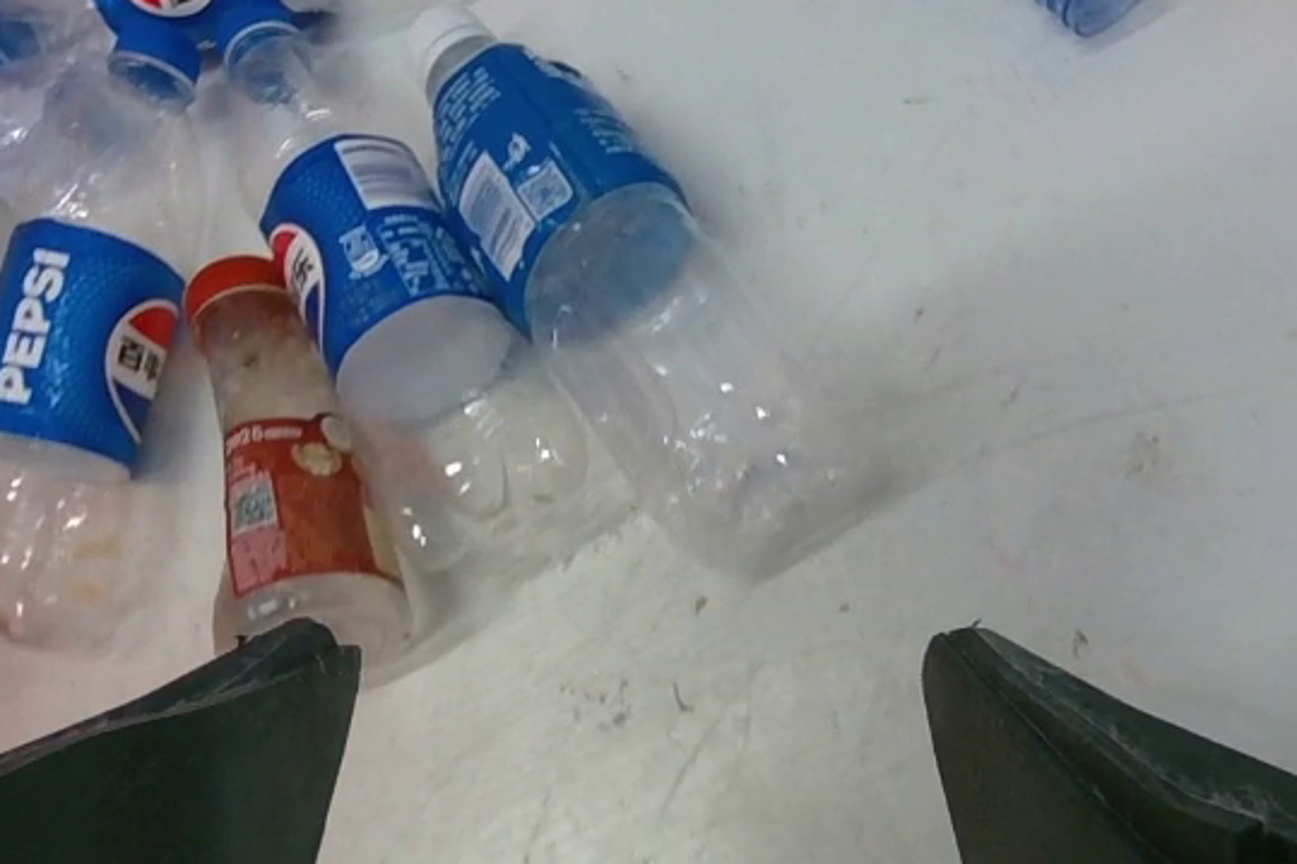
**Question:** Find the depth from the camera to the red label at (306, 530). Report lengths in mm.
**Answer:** It's 294 mm away.

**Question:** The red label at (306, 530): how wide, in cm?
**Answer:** Best guess: 3.9 cm.

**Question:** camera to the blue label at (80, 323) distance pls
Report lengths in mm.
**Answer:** 347 mm, roughly.

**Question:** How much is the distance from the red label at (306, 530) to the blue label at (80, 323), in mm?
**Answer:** Looks like 128 mm.

